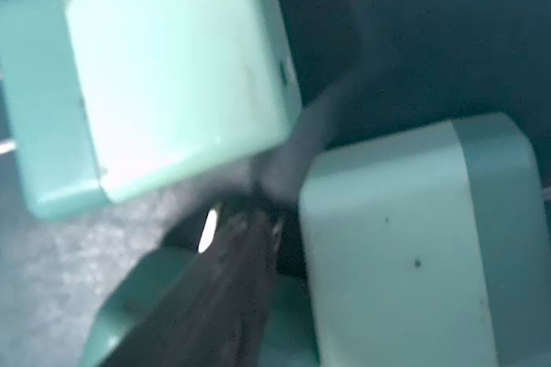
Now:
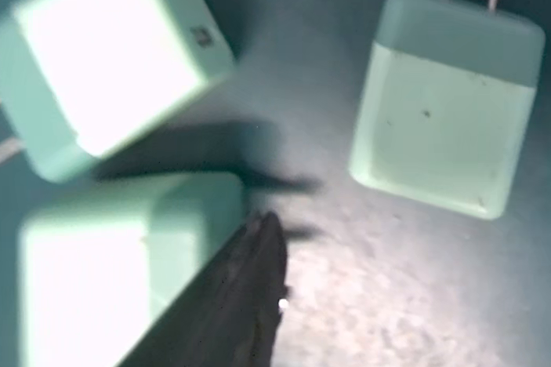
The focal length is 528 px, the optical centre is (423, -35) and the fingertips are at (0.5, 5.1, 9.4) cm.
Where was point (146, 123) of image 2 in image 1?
[176, 168]
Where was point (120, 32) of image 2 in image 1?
[190, 42]
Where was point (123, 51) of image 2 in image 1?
[191, 71]
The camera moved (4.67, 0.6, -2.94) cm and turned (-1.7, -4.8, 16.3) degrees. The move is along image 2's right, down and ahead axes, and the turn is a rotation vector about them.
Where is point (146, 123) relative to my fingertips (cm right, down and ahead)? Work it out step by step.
In image 1: (176, 168)
Lens distortion: small
Without the rotation = (176, 168) rotated by (1.7, 4.8, -16.3) degrees = (291, 197)
Shift in x = 291 - 146 = 145 px
Pixels from centre = 291 - 423 = -132 px
Depth = (focal length * move right - pixels from centre * move ahead) / shift = (528 * 4.67 - (-132) * (-2.94)) / 145 = (2465.76 - 388.08) / 145 = 2077.68 / 145 = 14.3 cm
Right of the camera: about -7.5 cm
Down from the camera: about 4.0 cm
Offset = (right, down, depth) - fingertips = (-7.5, 4.0, 14.3) - (0.5, 5.1, 9.4) = (-8.0, -1.1, 4.9) cm
Would closing now pinch that exact spot? no
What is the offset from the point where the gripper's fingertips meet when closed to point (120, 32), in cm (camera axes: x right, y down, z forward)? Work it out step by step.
In image 1: (190, 42)
Lens distortion: small
Without the rotation = (190, 42) rotated by (1.7, 4.8, -16.3) degrees = (269, 78)
Shift in x = 269 - 120 = 149 px
Pixels from centre = 269 - 423 = -154 px
Depth = (focal length * move right - pixels from centre * move ahead) / shift = (528 * 4.67 - (-154) * (-2.94)) / 149 = (2465.76 - 452.76) / 149 = 2013 / 149 = 13.5 cm
Right of the camera = (x - centre x) * depth / focal length = (120 - 423) * 13.5 / 528 = -7.7 cm
Down from the camera = (y - centre y) * depth / focal length = (32 - (-35)) * 13.5 / 528 = 1.7 cm
Offset = (right, down, depth) - fingertips = (-7.7, 1.7, 13.5) - (0.5, 5.1, 9.4) = (-8.2, -3.4, 4.1) cm
Would closing now pinch that exact spot? no
